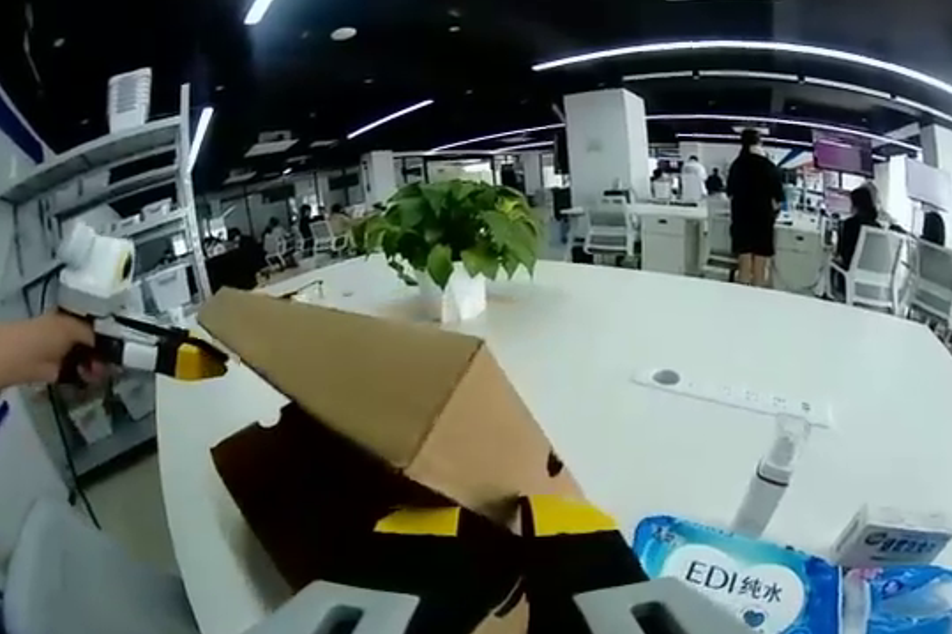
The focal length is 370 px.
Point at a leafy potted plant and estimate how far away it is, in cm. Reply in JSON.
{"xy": [449, 233], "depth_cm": 66.2}
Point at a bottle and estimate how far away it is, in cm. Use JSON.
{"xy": [770, 479], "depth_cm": 18.7}
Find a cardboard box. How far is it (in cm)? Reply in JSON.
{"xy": [407, 414], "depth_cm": 8.4}
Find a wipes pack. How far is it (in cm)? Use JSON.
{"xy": [739, 560], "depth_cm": 17.7}
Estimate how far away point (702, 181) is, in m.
4.593
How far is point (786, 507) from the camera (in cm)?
23.5
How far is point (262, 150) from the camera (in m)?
4.775
